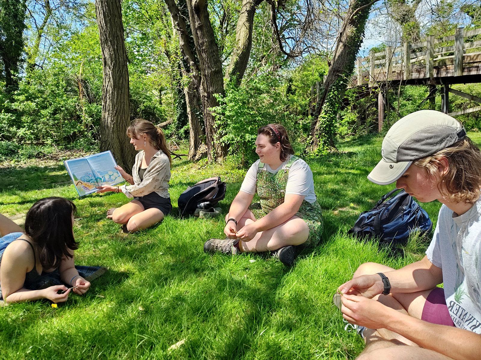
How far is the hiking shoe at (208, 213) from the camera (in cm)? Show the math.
Opposite edges: (198, 214), (221, 211)
Actual span across the line of sight ≈ 31.6 cm
Span in pixels = √((221 − 198)² + (214 − 211)²) = 23 px
Focal length ≈ 320 px
Depth = focal length × actual span ÷ span in pixels = 320 × 31.6 ÷ 23 = 439.7 cm
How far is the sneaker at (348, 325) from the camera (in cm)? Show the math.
Opposite edges: (333, 296), (363, 338)
Actual span across the line of sight ≈ 34.8 cm
Span in pixels = √((363 − 333)² + (338 − 296)²) = 52 px
Depth = focal length × actual span ÷ span in pixels = 320 × 34.8 ÷ 52 = 214.2 cm
